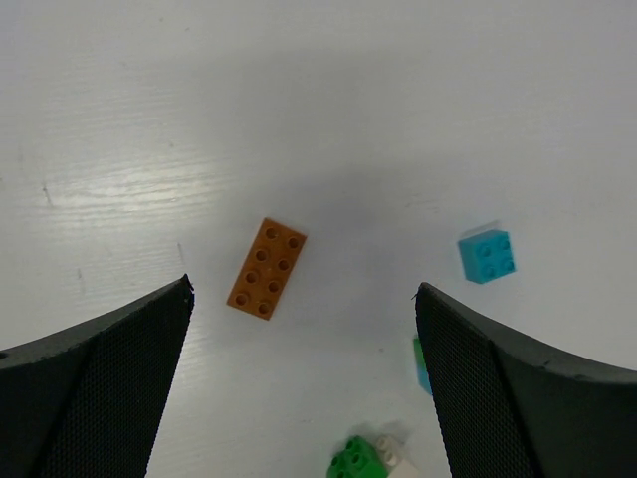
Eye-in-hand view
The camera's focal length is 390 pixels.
1. If I widen the canvas only on the side opposite where the teal brick at (487, 255) lies relative to the gripper, do I extend the right or left edge?
left
2. Which way should the wrist camera pan, left or right, to push the teal brick at (487, 255) out of the image soonest?
left
